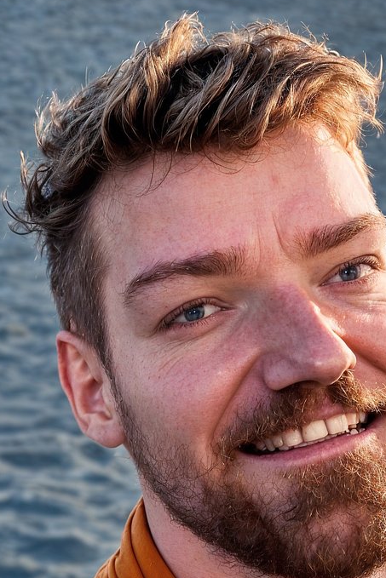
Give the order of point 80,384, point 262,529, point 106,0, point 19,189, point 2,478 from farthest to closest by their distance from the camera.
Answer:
point 106,0 → point 19,189 → point 2,478 → point 80,384 → point 262,529

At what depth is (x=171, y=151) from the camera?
200 centimetres

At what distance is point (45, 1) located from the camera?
19221 mm

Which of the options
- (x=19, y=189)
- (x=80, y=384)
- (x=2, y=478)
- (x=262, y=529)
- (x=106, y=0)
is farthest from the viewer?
(x=106, y=0)

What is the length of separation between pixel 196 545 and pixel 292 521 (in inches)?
7.8

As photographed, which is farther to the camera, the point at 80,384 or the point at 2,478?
the point at 2,478

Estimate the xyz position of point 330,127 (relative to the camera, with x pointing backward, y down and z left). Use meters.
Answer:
(-2.13, -0.31, -0.27)

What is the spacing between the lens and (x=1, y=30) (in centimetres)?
1723

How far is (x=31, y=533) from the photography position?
5571mm

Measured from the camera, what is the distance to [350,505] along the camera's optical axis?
1.89 meters

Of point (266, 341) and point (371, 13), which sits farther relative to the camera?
point (371, 13)

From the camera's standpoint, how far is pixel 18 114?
13.2 meters

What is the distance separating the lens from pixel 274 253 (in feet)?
6.45

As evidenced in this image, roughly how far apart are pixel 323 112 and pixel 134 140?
0.38 meters

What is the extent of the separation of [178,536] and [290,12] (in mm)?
18509

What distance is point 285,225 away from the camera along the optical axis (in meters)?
1.98

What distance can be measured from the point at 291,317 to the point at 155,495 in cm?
39

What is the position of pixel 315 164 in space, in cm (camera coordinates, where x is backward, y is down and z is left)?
(-207, -23, -23)

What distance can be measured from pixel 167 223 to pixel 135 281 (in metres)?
0.12

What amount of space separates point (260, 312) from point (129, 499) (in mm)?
4082

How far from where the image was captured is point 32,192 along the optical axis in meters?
2.27

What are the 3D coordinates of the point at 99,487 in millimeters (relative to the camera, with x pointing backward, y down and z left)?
(-6001, 1018, 480)
